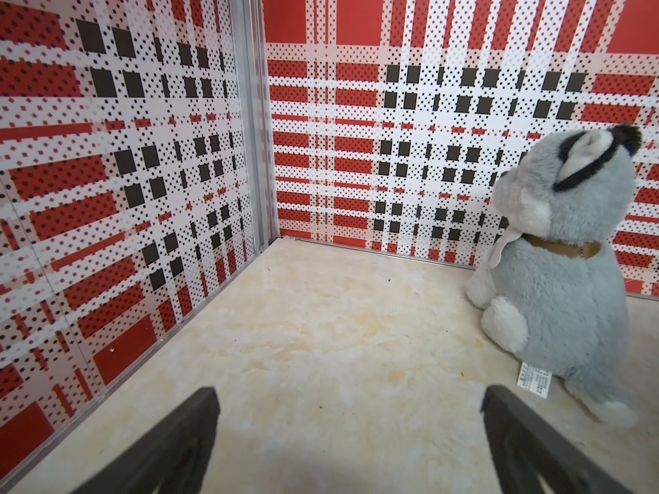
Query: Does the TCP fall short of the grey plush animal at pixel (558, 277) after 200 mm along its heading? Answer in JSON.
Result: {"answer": false}
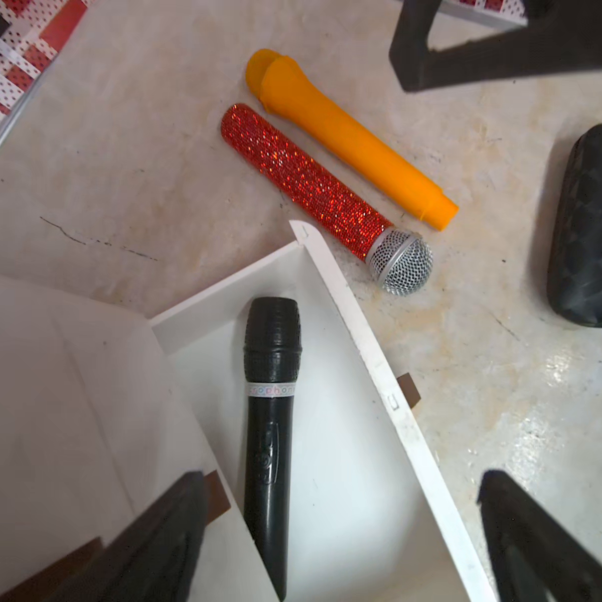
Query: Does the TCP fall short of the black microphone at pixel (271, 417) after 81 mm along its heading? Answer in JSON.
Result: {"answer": true}
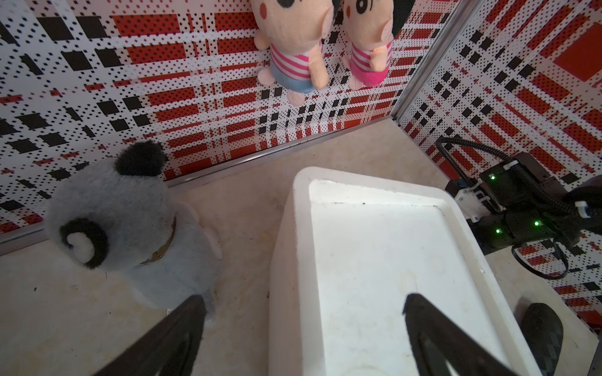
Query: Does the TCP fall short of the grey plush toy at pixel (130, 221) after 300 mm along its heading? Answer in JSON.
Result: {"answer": false}
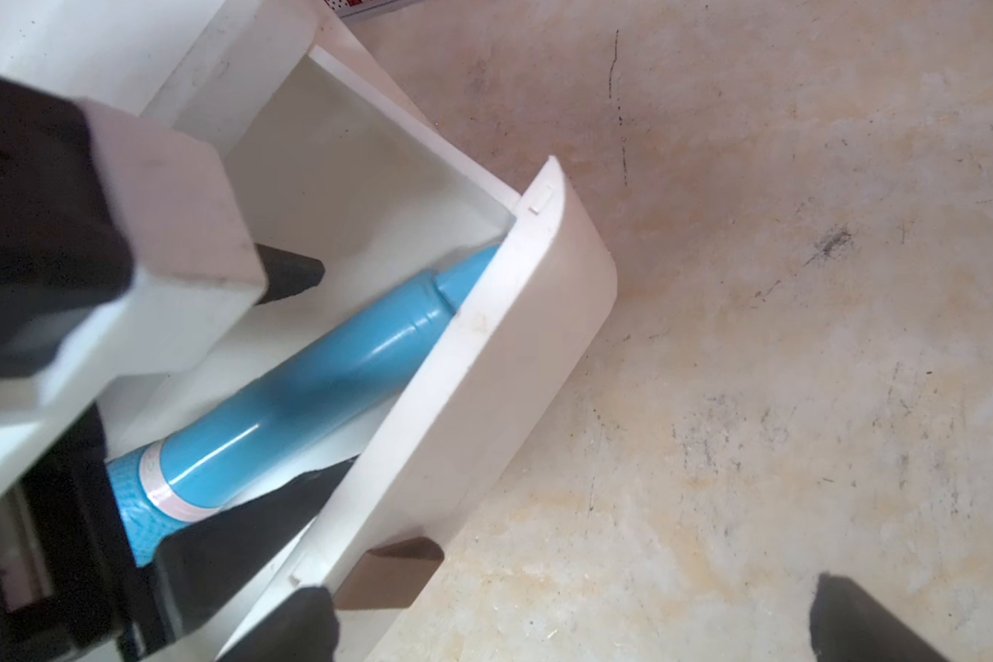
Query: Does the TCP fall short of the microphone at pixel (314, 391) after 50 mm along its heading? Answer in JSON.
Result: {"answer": true}
